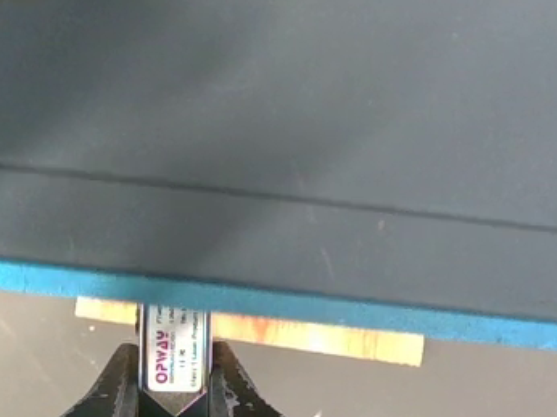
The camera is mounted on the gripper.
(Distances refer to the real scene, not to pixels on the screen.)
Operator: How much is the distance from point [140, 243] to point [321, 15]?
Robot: roughly 4.9 cm
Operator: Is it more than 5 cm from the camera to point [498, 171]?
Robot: yes
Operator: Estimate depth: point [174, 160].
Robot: roughly 10.5 cm
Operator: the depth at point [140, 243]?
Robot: roughly 10.3 cm
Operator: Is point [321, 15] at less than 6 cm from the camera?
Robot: no
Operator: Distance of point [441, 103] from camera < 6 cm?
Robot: no
